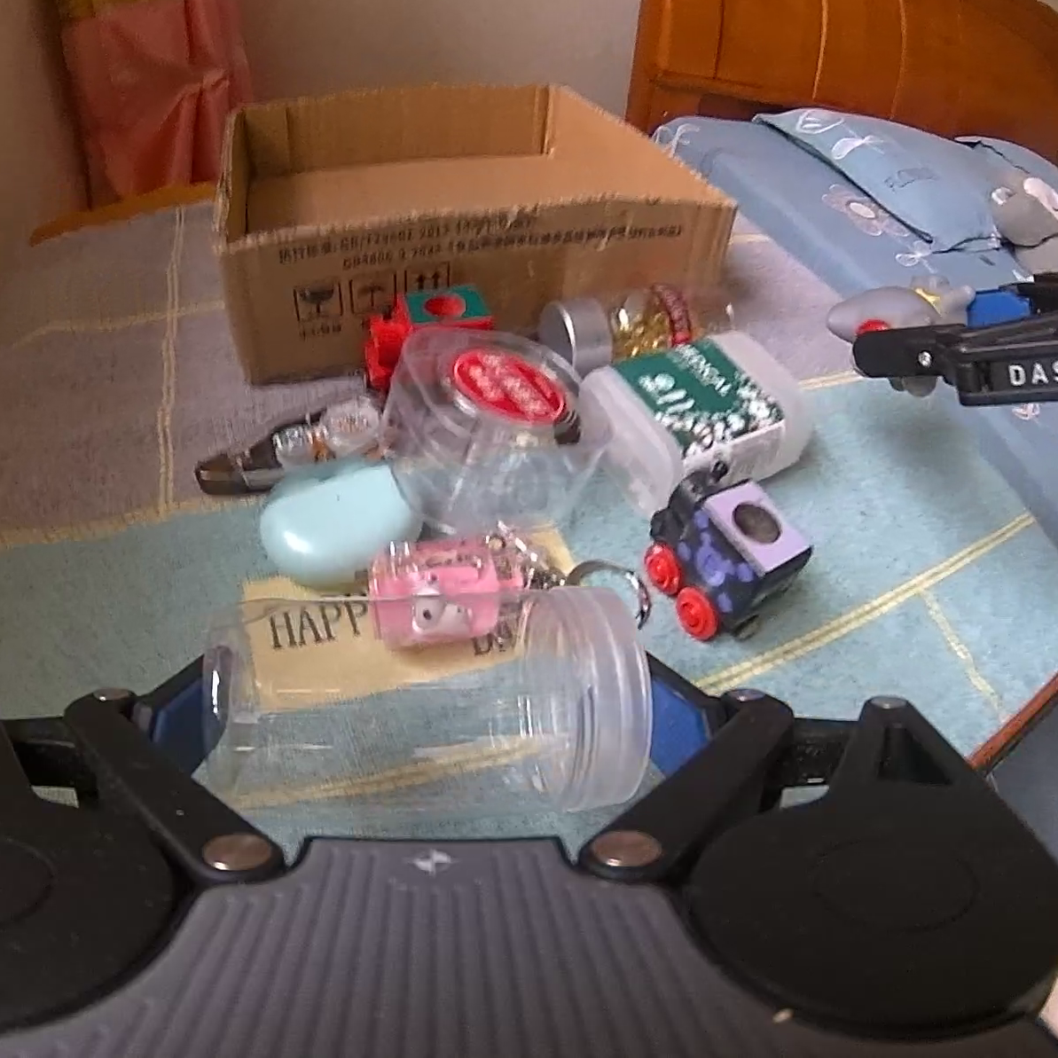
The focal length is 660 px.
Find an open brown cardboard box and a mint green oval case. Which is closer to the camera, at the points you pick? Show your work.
Open brown cardboard box: pixel (466, 252), depth ≈ 26.5 cm
Mint green oval case: pixel (338, 527), depth ≈ 21.9 cm
Compare the depths: 21.9 < 26.5
Answer: mint green oval case
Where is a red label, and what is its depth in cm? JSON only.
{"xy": [509, 386], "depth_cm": 22.8}
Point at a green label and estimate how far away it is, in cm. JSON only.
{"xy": [701, 411], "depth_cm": 22.9}
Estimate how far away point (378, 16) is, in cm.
87.1
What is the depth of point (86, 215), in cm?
43.1
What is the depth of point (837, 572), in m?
0.231
